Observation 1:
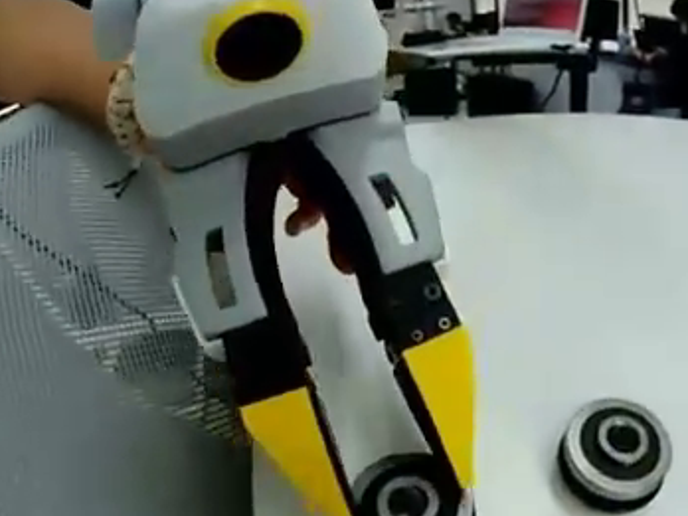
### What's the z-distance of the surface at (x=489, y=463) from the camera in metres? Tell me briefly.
About 0.135 m.

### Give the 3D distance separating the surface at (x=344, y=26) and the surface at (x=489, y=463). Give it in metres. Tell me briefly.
Just about 0.155 m.

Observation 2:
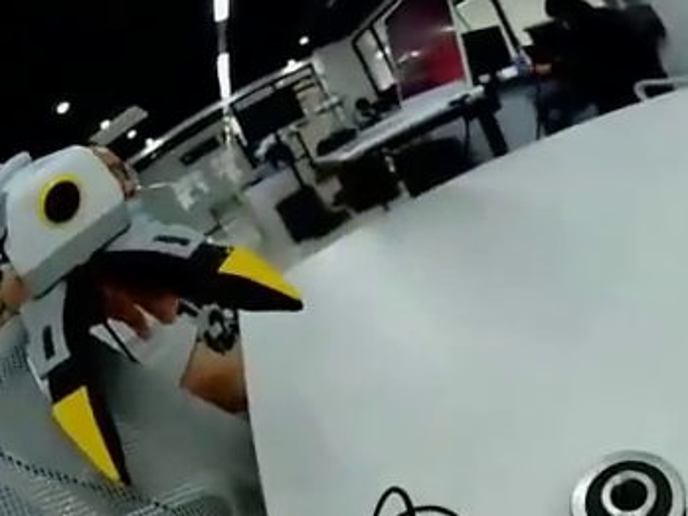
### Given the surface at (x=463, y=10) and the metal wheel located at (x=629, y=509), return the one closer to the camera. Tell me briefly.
The nearer one is the metal wheel located at (x=629, y=509).

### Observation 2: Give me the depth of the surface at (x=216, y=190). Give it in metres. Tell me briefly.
4.707 m.

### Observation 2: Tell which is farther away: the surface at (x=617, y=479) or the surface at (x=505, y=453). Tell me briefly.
The surface at (x=505, y=453), I'd say.

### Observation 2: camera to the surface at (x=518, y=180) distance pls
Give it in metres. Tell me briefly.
0.483 m from the camera.

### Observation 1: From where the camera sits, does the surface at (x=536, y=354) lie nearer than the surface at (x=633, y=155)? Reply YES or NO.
YES

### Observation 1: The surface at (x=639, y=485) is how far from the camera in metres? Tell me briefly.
Maybe 0.095 m.

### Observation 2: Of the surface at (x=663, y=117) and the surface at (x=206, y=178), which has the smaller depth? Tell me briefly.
That would be the surface at (x=663, y=117).

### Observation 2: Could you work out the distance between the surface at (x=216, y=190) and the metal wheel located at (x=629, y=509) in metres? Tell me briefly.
Roughly 4.961 m.

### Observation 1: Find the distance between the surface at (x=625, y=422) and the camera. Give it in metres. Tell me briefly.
Approximately 0.115 m.

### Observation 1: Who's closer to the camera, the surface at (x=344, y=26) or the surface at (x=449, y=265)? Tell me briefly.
The surface at (x=344, y=26), I think.

